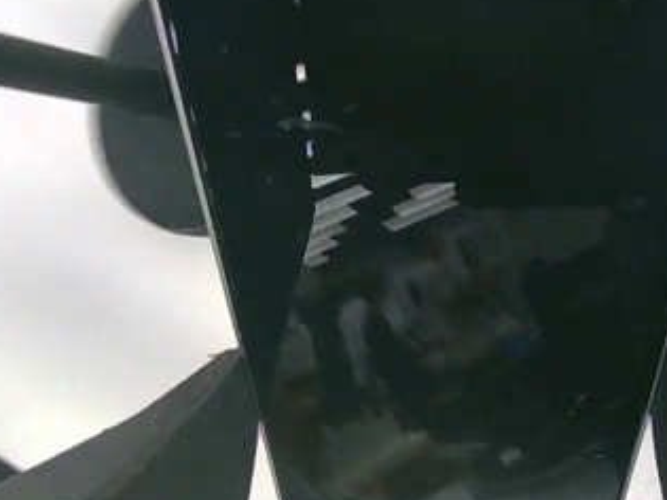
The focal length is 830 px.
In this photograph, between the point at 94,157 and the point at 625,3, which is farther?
the point at 94,157

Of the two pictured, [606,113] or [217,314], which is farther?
[217,314]

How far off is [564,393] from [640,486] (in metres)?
0.142

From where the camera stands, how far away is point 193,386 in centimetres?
13.0

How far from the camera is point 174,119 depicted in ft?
1.190

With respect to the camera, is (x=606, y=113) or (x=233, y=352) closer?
(x=606, y=113)

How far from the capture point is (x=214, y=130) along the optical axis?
0.370ft

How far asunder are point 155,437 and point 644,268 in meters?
0.074

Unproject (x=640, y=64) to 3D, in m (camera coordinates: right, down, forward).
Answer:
(0.038, -0.023, 0.099)

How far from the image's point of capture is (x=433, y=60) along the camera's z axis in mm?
101

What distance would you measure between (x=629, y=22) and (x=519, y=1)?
1.4 centimetres

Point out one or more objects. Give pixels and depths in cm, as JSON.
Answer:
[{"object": "phone", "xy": [458, 151], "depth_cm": 11.0}]

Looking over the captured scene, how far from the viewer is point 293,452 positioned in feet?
0.518

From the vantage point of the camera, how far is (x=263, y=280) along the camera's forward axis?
0.427ft

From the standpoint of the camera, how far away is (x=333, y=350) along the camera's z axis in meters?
0.138

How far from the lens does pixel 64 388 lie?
1.392ft

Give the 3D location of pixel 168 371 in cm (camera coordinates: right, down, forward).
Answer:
(-7.2, 5.5, 38.5)

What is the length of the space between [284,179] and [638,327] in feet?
0.201
